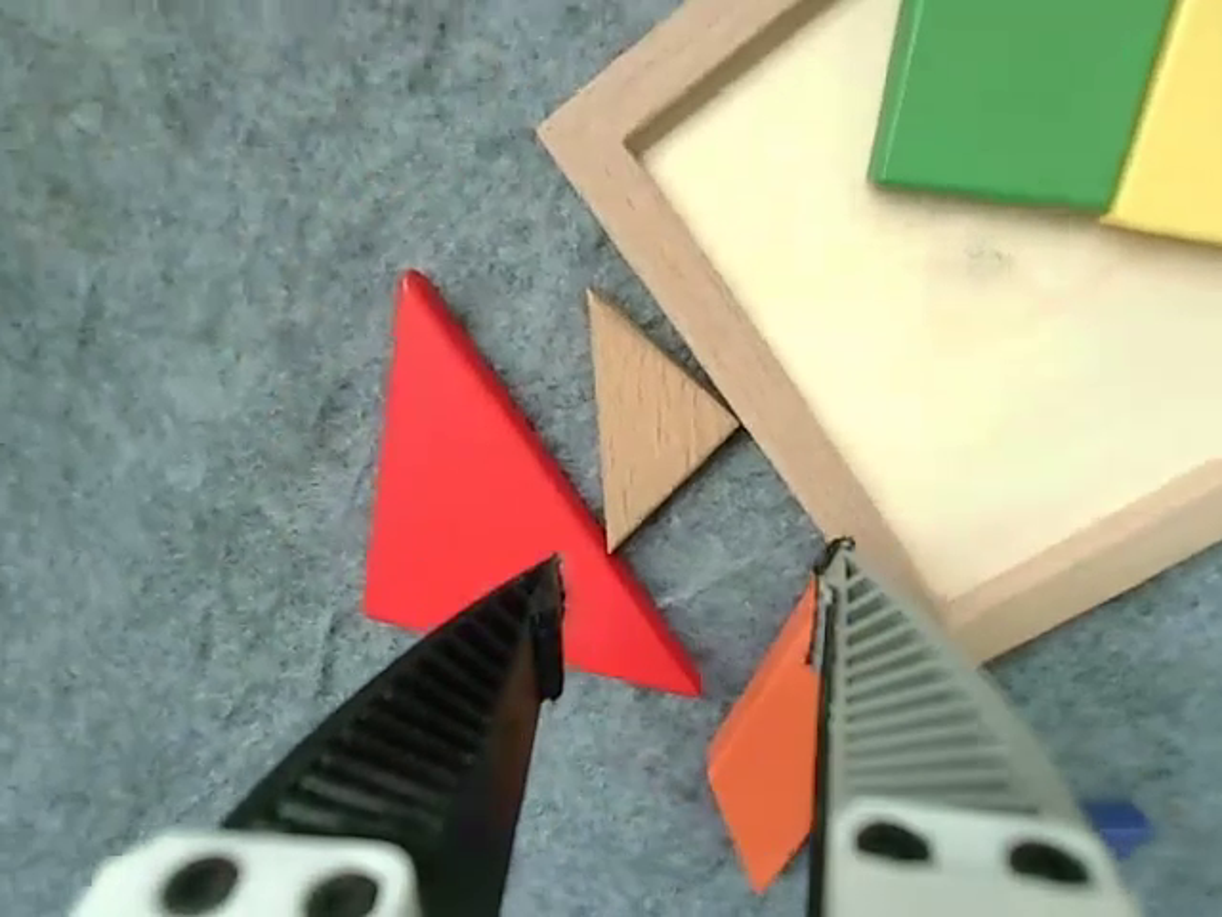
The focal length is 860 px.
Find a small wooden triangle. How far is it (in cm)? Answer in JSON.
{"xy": [650, 409], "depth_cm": 14.9}
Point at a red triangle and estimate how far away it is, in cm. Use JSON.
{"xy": [468, 488], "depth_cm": 15.7}
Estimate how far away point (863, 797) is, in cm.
7.9
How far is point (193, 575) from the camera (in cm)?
17.6
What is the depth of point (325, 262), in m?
0.152
